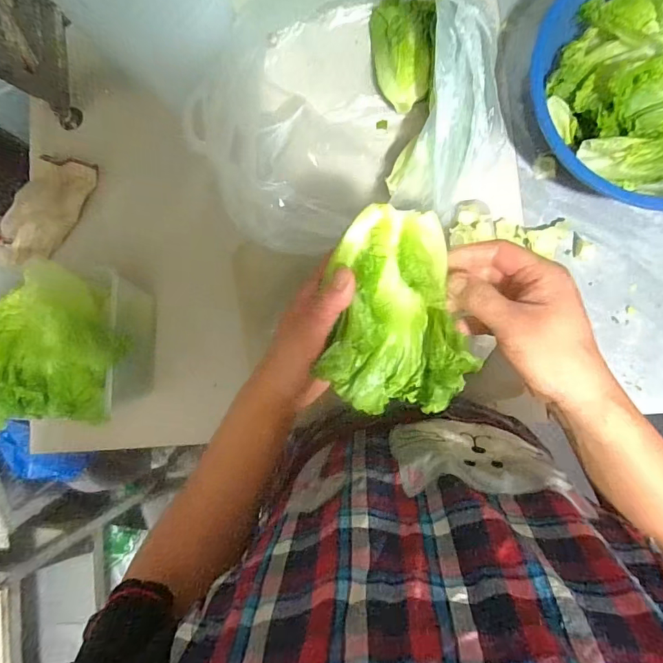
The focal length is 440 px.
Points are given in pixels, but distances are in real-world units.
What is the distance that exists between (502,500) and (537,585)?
2.92 inches

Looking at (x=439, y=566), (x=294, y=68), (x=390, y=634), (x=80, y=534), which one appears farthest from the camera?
(x=80, y=534)

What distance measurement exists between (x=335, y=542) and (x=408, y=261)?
205 mm

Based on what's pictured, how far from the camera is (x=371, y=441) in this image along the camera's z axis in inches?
14.81

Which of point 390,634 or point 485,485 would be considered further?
point 485,485

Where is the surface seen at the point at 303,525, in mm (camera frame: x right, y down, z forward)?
(-18, 131, 299)

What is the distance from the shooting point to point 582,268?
0.626 metres

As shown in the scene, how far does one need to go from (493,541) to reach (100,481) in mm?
912

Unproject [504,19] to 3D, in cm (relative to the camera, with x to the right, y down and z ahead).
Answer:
(27.1, -48.8, 66.4)

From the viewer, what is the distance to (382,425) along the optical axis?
40.1cm

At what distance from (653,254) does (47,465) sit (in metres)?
1.083

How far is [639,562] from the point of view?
260mm

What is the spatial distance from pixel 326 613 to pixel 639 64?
0.666 m

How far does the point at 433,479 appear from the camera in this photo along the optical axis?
0.317 metres

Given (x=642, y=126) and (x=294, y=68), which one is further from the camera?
(x=294, y=68)

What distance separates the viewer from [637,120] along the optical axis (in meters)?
0.540

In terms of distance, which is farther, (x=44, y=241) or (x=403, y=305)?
(x=44, y=241)

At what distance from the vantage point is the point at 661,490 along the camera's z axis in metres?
0.305

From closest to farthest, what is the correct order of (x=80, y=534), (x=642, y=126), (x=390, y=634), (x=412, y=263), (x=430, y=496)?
(x=390, y=634) → (x=430, y=496) → (x=412, y=263) → (x=642, y=126) → (x=80, y=534)

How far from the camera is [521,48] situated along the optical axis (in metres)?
0.649

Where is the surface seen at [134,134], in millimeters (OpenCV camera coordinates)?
(-331, -333, 737)

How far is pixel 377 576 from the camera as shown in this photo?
0.805 feet

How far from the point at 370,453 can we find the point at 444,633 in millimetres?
151
